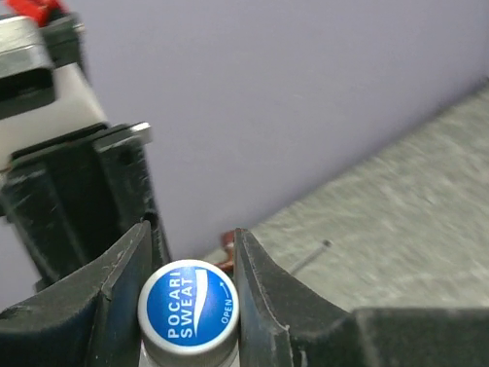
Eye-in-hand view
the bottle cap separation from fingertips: 1.3 in
